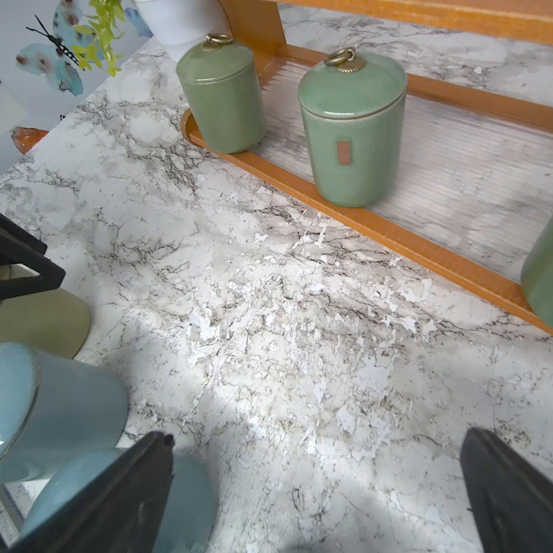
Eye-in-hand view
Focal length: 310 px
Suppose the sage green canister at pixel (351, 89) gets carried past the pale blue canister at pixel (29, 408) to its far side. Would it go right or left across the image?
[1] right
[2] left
[2] left
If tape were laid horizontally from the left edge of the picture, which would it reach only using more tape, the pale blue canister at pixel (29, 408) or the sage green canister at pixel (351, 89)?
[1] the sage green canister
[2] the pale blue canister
[1] the sage green canister
